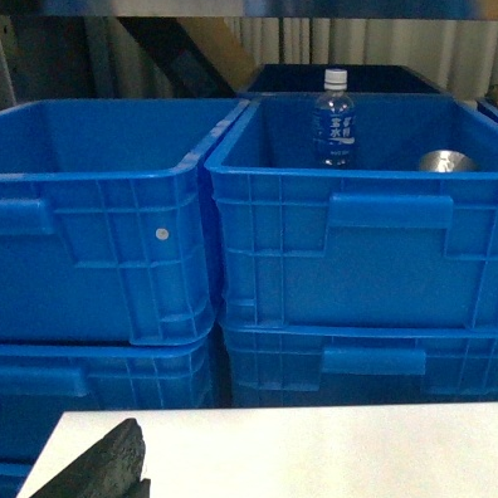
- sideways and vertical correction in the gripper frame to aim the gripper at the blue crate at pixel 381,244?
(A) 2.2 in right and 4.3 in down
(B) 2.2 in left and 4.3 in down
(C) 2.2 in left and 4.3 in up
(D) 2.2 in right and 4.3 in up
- A
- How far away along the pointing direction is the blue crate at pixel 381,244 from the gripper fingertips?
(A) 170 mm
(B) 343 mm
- B
